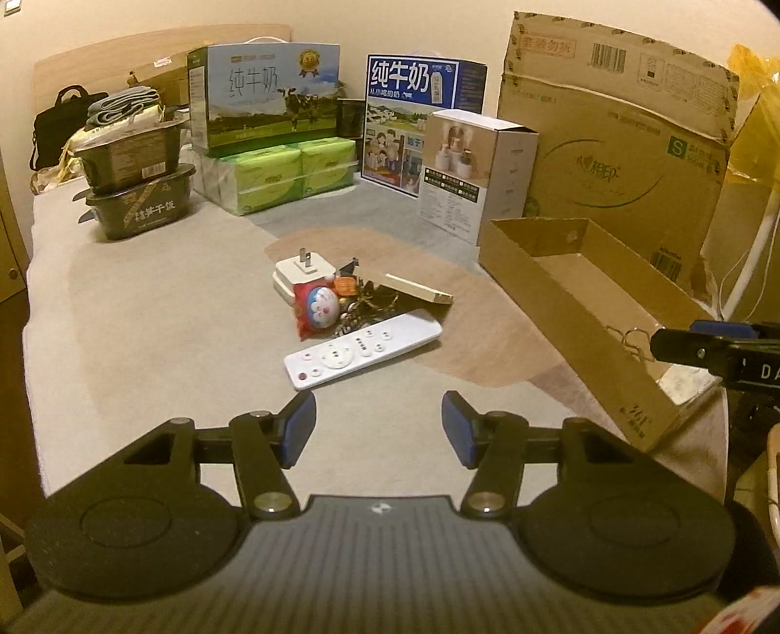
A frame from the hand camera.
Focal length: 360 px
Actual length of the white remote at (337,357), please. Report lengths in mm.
145 mm
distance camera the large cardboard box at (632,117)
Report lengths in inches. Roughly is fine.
15 in
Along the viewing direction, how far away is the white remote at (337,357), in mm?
310 mm
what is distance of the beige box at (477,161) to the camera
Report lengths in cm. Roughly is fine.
47 cm
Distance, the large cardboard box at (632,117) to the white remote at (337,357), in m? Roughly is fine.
0.52 m
